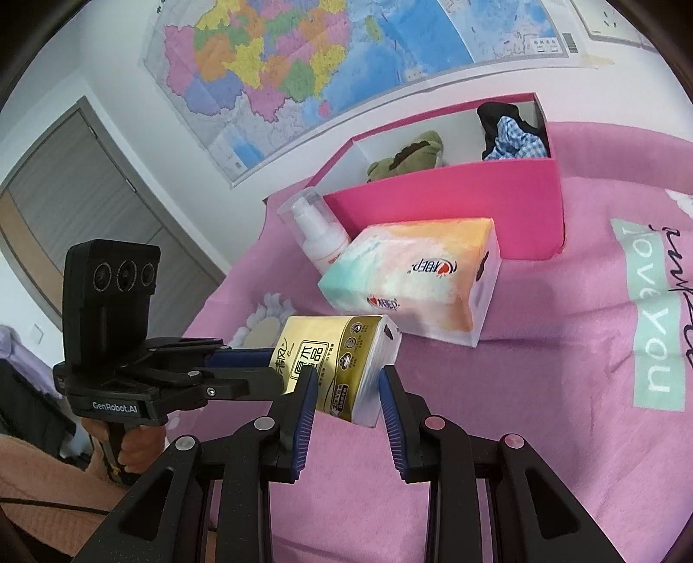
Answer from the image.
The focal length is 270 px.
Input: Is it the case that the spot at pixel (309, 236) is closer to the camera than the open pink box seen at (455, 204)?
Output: No.
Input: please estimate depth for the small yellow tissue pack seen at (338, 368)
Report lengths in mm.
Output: 116 mm.
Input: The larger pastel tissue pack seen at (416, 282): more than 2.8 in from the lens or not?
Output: Yes.
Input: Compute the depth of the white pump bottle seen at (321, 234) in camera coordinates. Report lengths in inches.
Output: 9.0 in.
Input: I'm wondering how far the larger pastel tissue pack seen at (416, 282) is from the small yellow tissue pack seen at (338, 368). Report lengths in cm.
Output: 7.6 cm.
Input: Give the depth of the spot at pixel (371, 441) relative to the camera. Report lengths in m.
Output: 0.159 m.
